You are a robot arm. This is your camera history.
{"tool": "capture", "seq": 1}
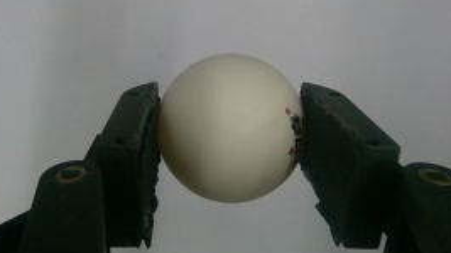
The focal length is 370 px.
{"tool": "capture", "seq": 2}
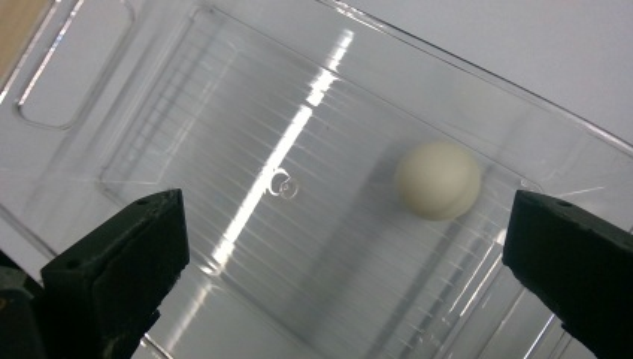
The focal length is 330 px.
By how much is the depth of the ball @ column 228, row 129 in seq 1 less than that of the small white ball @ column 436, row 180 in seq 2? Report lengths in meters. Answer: 0.111 m.
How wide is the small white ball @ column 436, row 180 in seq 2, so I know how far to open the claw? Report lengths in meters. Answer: ~0.047 m.
